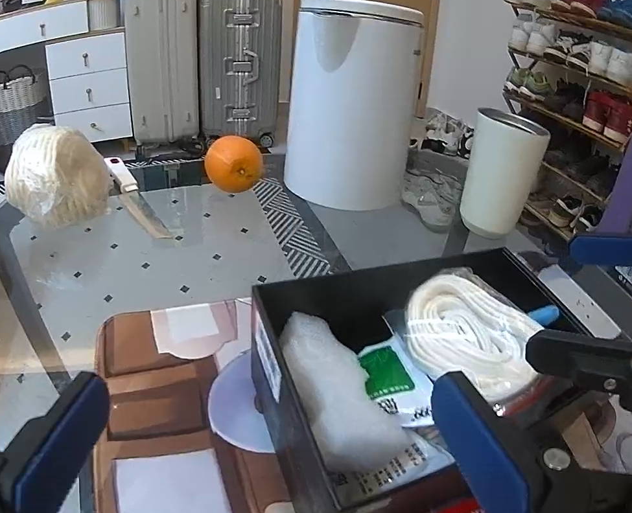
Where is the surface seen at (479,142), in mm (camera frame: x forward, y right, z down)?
(381, 174, -118)

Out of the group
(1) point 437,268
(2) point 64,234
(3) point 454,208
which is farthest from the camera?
(3) point 454,208

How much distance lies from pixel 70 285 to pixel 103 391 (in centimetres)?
24.2

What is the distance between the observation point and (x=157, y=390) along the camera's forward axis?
0.721 feet

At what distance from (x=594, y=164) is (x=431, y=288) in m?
1.57

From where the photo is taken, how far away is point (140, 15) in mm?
1251

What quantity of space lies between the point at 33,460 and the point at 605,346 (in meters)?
0.17

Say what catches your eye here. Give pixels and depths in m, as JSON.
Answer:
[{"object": "orange", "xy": [234, 162], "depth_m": 0.406}, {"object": "cream tumbler", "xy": [502, 177], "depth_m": 0.377}, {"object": "green-and-white packet", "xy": [388, 375], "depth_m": 0.201}, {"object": "black open box", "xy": [275, 349], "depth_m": 0.167}, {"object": "knife", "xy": [139, 200], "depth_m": 0.410}]

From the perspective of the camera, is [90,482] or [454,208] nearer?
[90,482]

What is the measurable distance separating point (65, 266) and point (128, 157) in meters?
1.46

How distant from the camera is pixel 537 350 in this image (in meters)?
0.14

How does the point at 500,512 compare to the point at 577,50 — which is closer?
the point at 500,512

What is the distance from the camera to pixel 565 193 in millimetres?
1529

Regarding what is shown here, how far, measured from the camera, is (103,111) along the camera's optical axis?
1.45m

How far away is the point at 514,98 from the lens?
5.100 feet

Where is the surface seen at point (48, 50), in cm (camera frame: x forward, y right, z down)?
(119.0, -106.3, -85.7)

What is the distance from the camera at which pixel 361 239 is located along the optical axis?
15.38 inches

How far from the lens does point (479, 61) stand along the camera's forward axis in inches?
77.23
